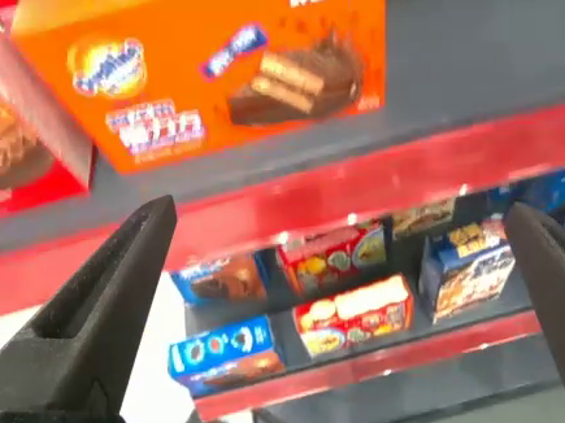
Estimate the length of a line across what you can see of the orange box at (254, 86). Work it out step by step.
Physical span ≈ 17.5 cm
Edges: (51, 86), (383, 86)
Apparent span = 383 - 51 = 332 px
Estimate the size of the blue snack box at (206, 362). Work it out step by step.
Physical span ≈ 13.3 cm
Edges: (169, 374), (273, 342)
Apparent span = √((273 - 169)² + (374 - 342)²) = 109 px
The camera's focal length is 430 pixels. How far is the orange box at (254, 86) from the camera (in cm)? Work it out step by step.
Depth = focal length · physical span / apparent span = 430 · 17.5 / 332 = 22.7 cm
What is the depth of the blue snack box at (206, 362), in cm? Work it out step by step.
Depth = focal length · physical span / apparent span = 430 · 13.3 / 109 = 52.5 cm
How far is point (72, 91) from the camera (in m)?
0.209
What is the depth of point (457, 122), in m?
0.250
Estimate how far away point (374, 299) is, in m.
0.527
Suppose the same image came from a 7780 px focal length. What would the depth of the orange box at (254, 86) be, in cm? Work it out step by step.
Depth = focal length · physical span / apparent span = 7780 · 17.5 / 332 = 410.1 cm
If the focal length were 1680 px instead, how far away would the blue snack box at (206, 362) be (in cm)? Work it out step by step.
Depth = focal length · physical span / apparent span = 1680 · 13.3 / 109 = 205.0 cm
